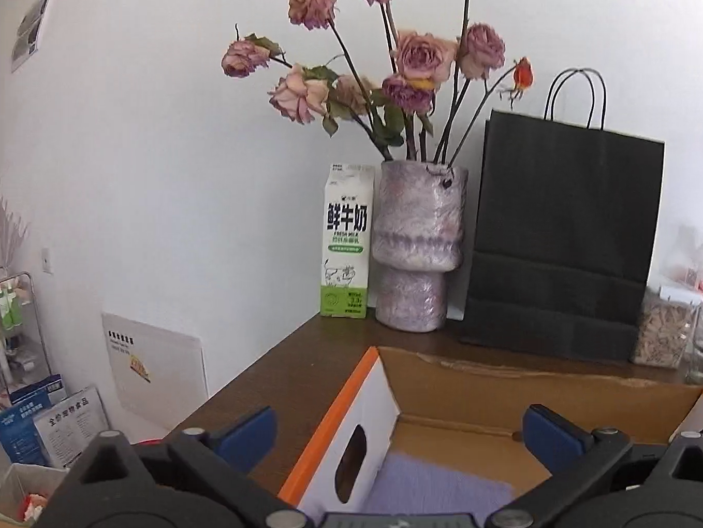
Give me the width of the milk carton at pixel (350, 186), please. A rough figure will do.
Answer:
Somewhere near 7 centimeters.
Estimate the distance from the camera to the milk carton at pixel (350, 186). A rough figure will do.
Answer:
That's 54 centimeters.
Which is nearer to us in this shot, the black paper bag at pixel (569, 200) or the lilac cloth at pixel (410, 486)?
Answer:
the lilac cloth
